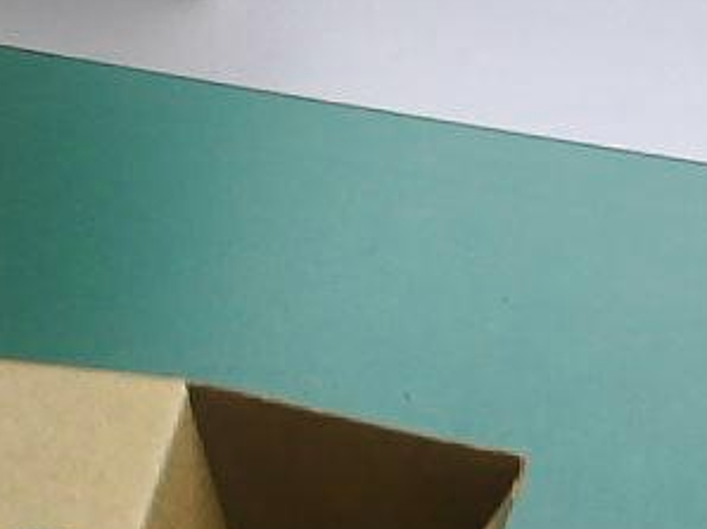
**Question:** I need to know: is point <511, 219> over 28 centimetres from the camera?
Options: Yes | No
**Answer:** Yes

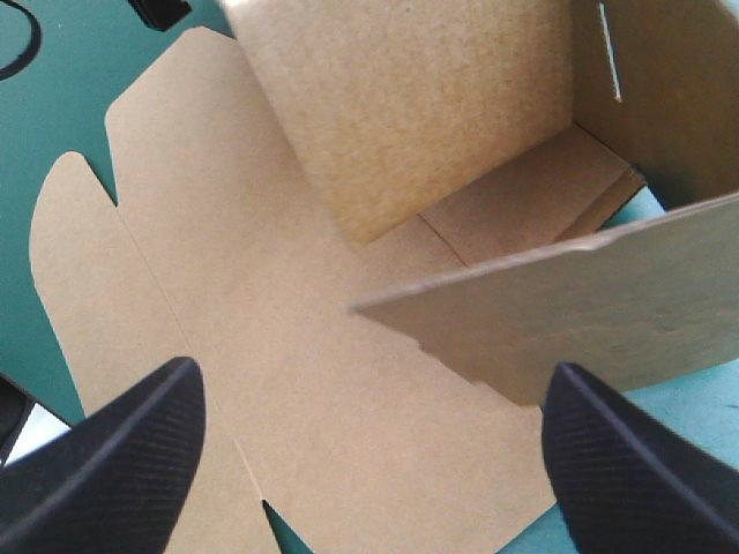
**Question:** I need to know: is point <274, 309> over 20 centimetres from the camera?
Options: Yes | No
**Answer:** Yes

